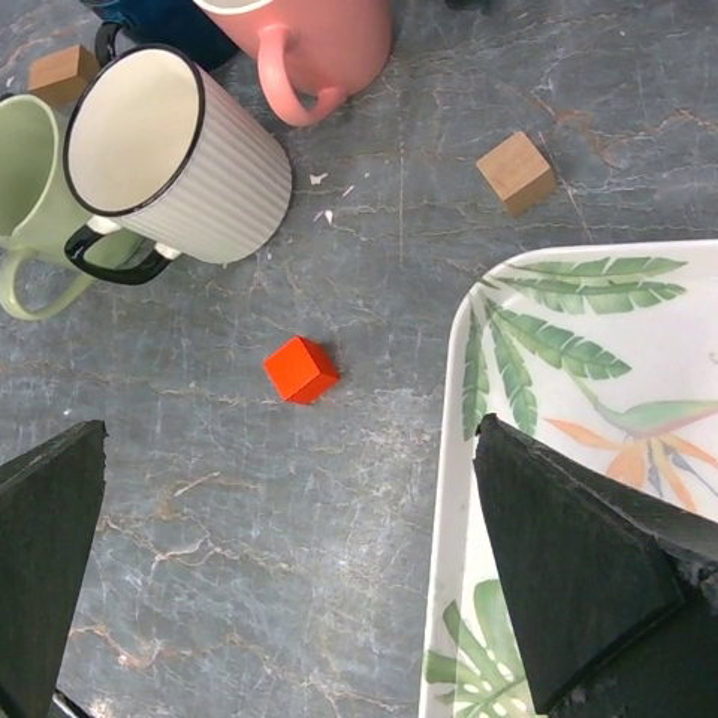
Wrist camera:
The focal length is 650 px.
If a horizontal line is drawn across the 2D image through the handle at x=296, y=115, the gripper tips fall below it.
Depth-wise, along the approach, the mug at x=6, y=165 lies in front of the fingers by 27 cm.
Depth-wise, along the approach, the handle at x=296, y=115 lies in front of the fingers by 20 cm.
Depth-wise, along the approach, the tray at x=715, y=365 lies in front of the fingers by 8 cm.
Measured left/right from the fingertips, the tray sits 17 cm to the right.
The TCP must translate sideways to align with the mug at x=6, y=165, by 18 cm to the left.
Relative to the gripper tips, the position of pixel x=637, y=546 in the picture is lower.
